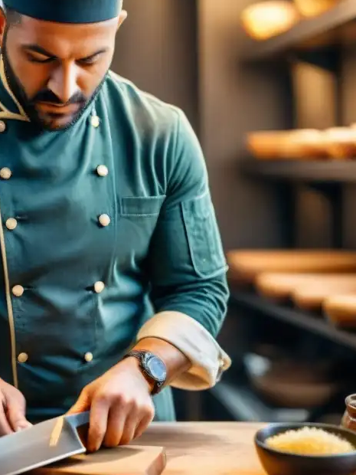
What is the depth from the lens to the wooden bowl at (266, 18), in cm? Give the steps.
Edges: (242, 28), (296, 8)
Actual span parallel to the image plane ≈ 21.1 cm
Apparent span = sqrt((296 - 242)^2 + (28 - 8)^2) = 58 px
Focal length ≈ 1010 px
Depth = focal length * actual span / apparent span = 1010 * 21.1 / 58 = 367.4 cm
